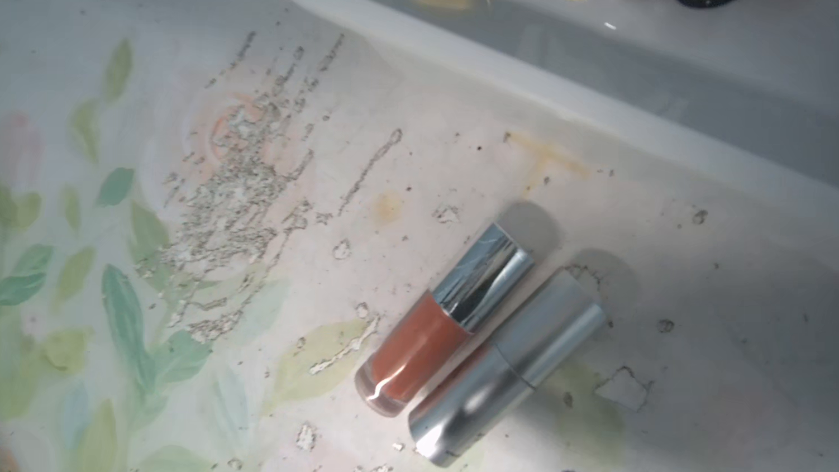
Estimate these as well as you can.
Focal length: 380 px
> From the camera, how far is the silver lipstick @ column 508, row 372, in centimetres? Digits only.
12.2
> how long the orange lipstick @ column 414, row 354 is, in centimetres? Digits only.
7.4
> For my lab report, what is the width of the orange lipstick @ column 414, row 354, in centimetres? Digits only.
2.2
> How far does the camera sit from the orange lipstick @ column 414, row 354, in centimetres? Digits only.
12.8
